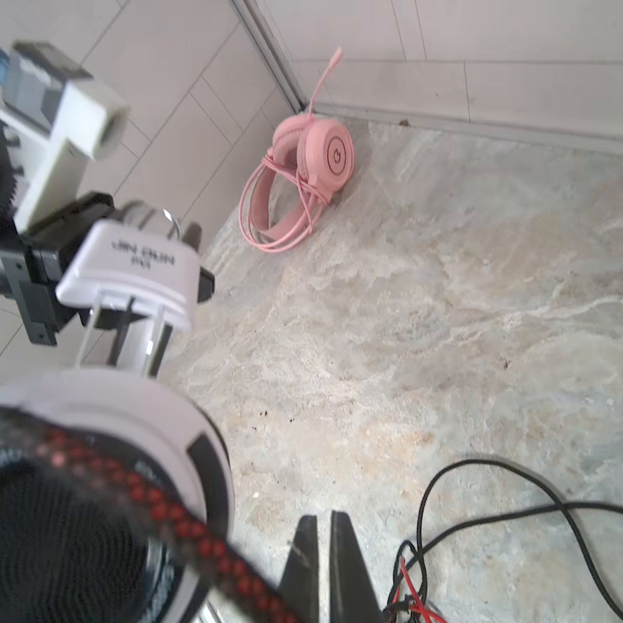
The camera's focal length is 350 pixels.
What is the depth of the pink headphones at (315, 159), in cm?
57.5
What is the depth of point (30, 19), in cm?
49.0
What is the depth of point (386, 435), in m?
0.419
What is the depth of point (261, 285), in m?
0.613
